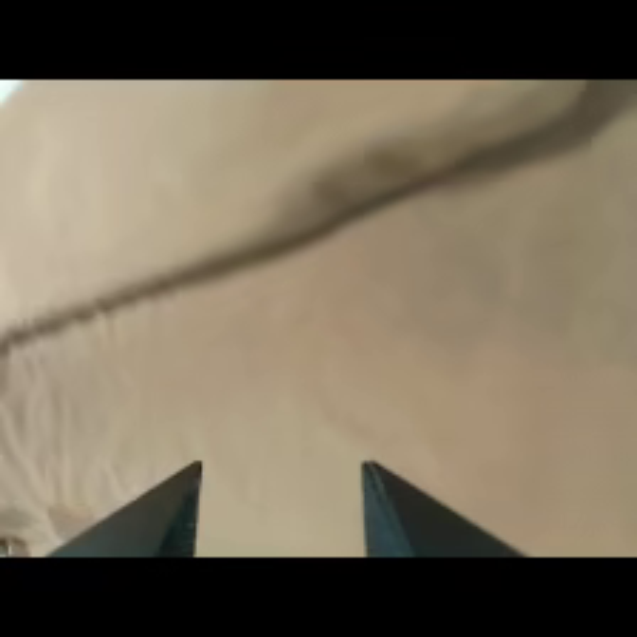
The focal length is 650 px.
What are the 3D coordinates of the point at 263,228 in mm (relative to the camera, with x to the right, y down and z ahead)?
(-6, -60, 310)

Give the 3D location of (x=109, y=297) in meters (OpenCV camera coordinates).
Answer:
(-0.107, -0.036, 0.416)

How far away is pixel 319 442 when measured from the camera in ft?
1.009

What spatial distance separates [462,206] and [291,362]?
0.113m

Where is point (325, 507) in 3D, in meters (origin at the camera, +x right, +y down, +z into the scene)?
(0.023, 0.074, 0.312)

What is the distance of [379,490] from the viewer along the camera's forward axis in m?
0.173

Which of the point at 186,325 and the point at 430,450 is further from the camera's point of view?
the point at 186,325

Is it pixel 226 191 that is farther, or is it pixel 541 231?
pixel 226 191

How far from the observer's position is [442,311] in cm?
24.9

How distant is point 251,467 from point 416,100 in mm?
197

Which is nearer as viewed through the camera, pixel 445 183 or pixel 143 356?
pixel 445 183

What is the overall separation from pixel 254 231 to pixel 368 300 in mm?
74

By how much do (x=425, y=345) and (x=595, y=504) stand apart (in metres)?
0.082

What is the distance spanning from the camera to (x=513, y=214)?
0.223 metres

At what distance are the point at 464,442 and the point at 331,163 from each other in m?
0.127

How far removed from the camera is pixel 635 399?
0.207 meters

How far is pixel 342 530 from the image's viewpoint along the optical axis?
307 millimetres

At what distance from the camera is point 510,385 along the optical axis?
0.770 ft

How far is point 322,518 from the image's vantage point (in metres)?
0.315

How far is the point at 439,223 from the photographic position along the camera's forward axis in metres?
0.244

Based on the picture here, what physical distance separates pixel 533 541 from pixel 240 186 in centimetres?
20.2
